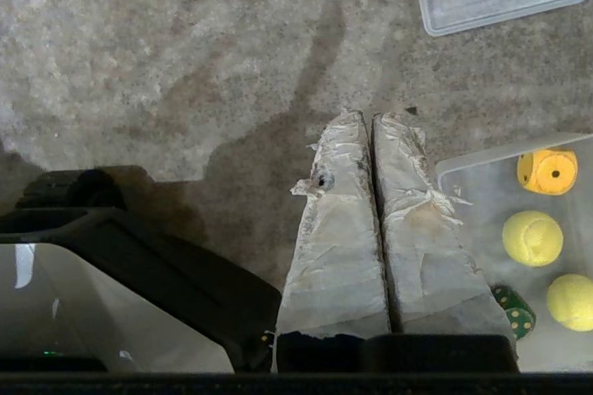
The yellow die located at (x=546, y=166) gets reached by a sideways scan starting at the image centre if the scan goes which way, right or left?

right

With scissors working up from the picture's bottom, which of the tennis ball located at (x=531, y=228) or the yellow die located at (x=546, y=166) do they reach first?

the tennis ball

